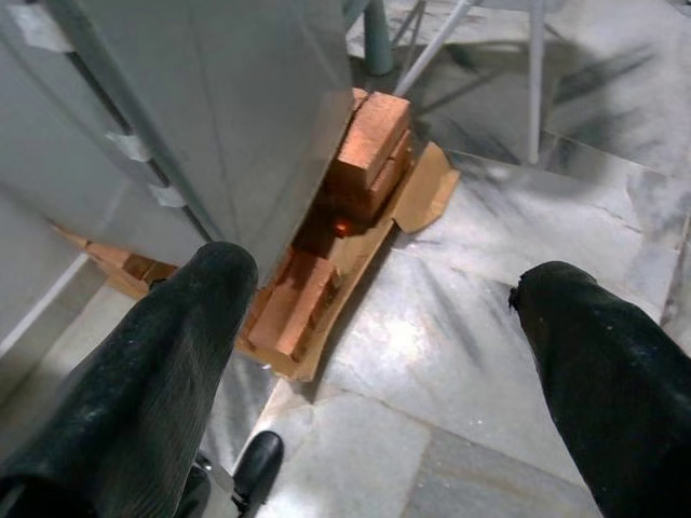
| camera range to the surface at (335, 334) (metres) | 0.857 |
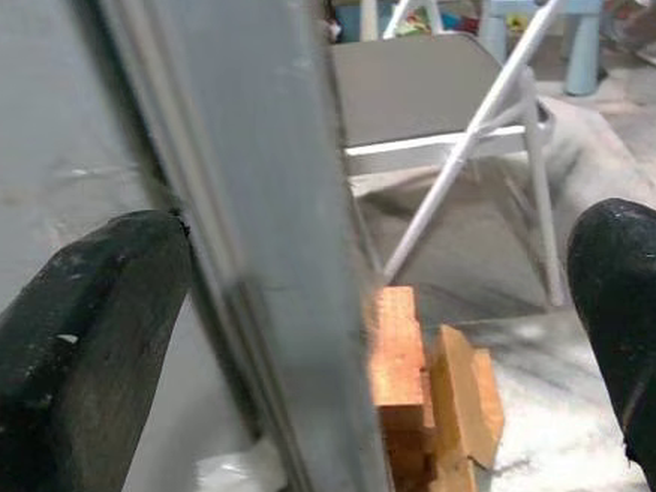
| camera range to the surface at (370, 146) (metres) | 0.831 |
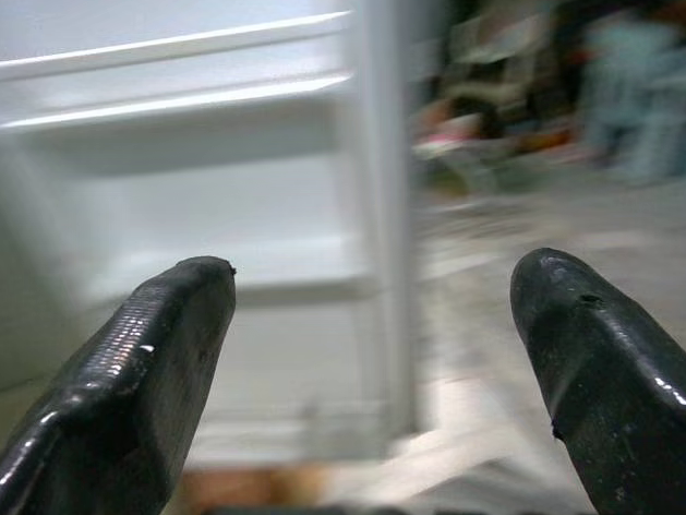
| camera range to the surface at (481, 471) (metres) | 0.897 |
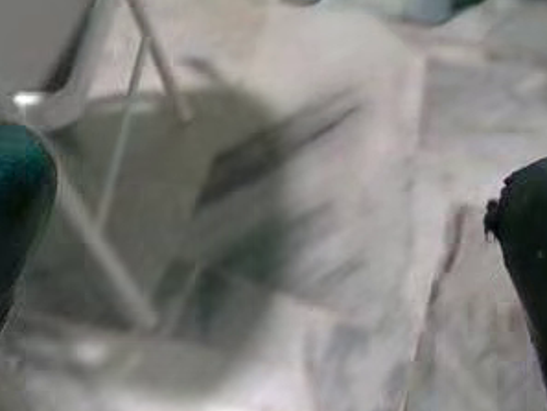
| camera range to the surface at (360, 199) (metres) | 1.128 |
